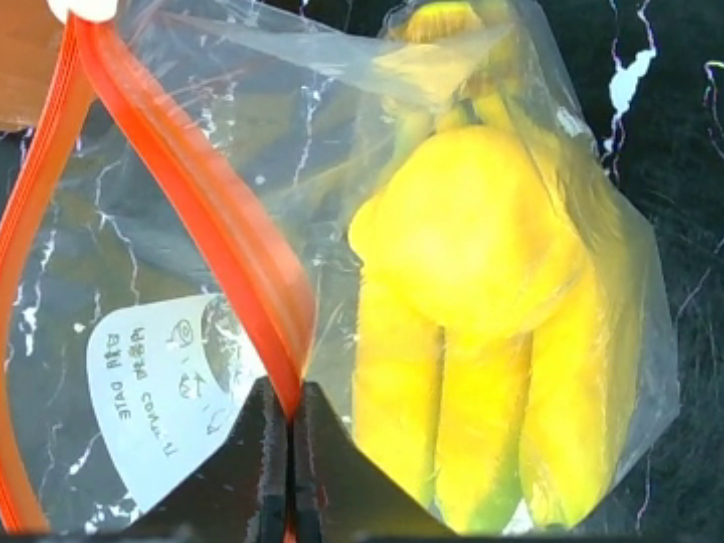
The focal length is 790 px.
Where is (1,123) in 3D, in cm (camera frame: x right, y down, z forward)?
(-17.1, -7.0, 36.2)

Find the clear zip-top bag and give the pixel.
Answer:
(533,85)

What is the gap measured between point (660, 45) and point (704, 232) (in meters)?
0.080

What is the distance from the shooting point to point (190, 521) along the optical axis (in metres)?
0.081

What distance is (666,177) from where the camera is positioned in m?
0.341

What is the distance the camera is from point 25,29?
301 millimetres

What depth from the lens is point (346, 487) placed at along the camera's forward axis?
3.64 inches

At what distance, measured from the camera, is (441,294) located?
0.274m

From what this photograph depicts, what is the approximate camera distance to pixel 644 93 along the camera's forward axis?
1.122 ft

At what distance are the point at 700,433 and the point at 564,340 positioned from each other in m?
0.103

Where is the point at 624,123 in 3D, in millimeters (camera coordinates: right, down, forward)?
(110, -62, 344)

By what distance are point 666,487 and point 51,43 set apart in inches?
12.65

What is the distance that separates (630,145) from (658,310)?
71 mm

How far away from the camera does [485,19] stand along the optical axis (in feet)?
1.147

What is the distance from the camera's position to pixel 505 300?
0.273 metres
